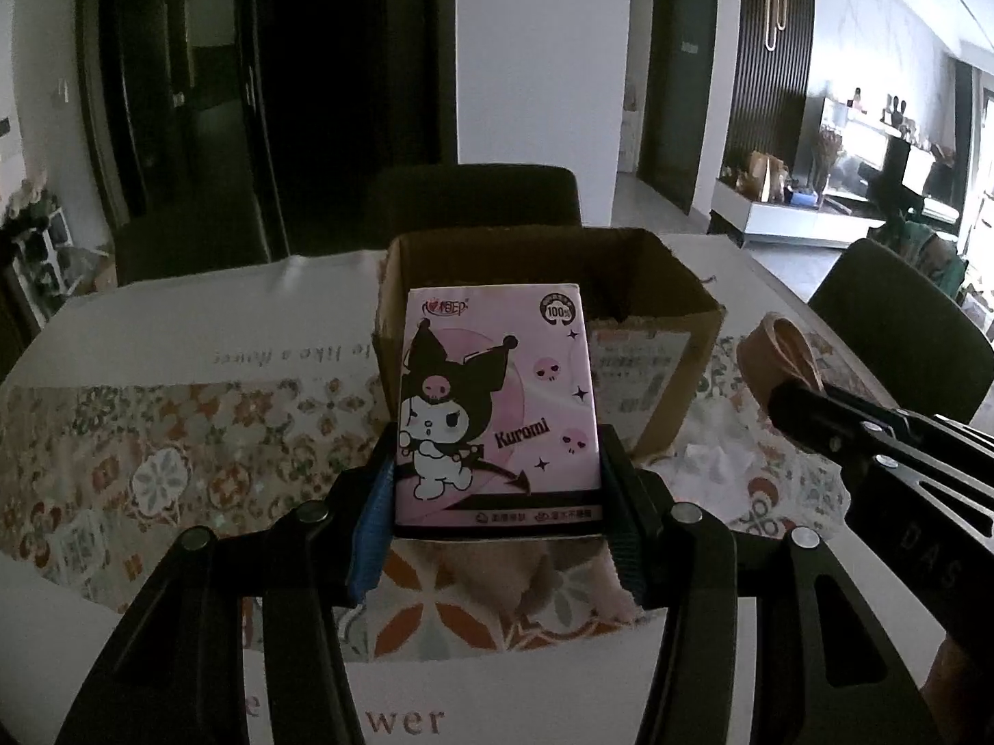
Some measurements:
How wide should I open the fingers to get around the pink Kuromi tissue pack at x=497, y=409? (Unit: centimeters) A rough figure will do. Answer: 5 centimetres.
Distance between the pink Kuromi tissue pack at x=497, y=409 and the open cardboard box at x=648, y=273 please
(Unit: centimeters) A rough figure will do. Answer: 31 centimetres.
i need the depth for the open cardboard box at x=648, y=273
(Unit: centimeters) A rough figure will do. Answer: 37 centimetres.
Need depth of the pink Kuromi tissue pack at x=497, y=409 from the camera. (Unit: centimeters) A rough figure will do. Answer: 10 centimetres.
